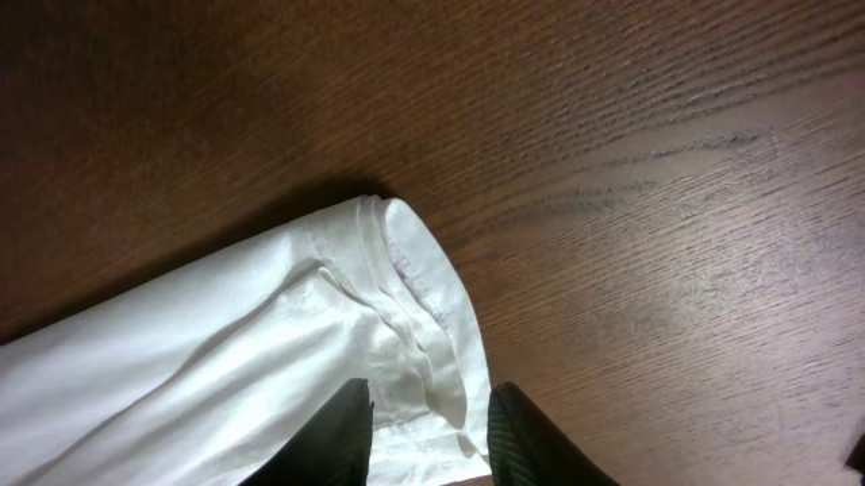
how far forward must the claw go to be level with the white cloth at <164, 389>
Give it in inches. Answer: About 2.9 in along the axis.
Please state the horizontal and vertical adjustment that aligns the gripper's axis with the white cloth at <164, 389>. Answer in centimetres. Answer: Move 11.7 cm to the left and 6.8 cm down.
